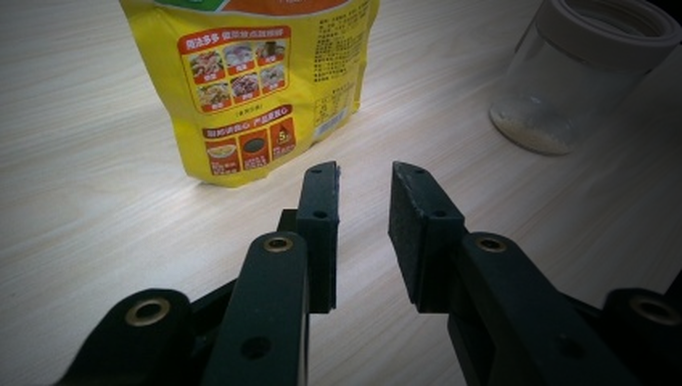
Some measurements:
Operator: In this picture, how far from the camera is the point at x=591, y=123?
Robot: 24.5 centimeters
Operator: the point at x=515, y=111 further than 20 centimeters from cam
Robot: yes
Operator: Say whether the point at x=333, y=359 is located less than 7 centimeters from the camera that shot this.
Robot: no
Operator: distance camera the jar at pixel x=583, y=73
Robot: 21.8 centimeters
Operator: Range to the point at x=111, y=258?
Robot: 18.0 centimeters
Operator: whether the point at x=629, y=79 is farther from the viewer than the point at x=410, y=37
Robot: no
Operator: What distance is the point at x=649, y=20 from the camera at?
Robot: 22.4 centimeters
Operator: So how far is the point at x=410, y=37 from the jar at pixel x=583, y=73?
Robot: 18.1 centimeters
